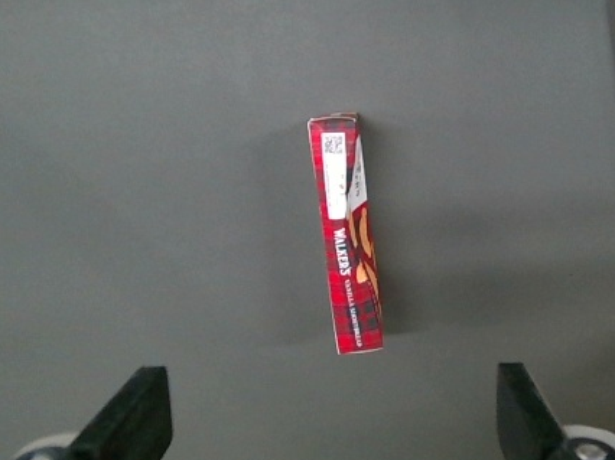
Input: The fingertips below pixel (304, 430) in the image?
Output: no
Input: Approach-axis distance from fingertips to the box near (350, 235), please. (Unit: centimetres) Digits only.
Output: 31.7
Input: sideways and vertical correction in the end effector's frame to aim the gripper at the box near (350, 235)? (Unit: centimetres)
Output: left: 0.4, down: 4.1
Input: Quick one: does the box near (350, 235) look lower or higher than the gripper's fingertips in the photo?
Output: higher
